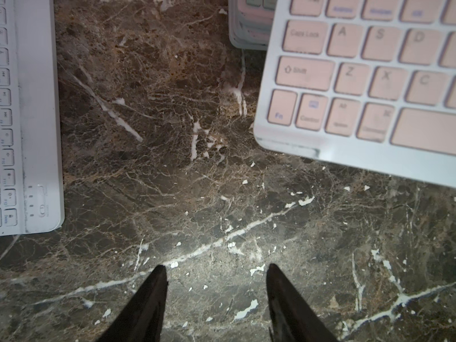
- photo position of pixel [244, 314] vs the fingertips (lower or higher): lower
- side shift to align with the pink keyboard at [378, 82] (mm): 82 right
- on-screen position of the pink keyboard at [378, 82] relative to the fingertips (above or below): above
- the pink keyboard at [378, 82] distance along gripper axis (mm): 41
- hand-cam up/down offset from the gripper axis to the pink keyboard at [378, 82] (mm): 80 up
